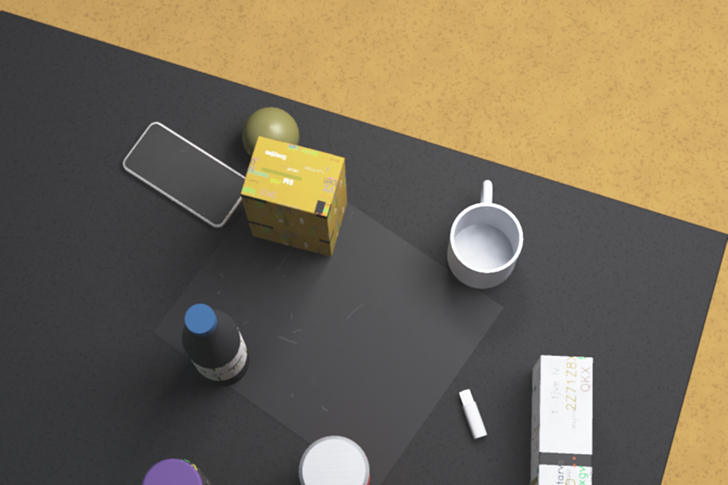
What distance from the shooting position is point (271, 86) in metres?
2.73

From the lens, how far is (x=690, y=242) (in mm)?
1668

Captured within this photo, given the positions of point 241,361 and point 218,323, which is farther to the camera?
point 241,361

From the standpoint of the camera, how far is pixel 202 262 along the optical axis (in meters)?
1.67

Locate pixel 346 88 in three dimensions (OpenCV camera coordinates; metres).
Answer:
(-0.033, -0.296, 2.728)

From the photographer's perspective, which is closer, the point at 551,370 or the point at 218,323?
the point at 218,323

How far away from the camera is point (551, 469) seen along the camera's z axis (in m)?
1.52

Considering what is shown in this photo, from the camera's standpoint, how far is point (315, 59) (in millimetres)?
2744

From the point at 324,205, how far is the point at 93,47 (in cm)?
42.0

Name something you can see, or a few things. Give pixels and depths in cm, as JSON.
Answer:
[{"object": "plug", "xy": [472, 415], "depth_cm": 160.4}, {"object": "box", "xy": [295, 195], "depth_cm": 150.9}]

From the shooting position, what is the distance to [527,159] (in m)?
2.69

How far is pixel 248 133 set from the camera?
1.65 meters

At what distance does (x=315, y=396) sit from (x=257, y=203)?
0.24m

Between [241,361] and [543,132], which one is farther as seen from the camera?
[543,132]

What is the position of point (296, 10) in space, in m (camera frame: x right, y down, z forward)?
(-0.131, -0.452, 2.771)

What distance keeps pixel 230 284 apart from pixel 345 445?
0.876 ft

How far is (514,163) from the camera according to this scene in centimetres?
268.7

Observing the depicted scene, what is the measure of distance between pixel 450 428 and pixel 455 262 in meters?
0.19
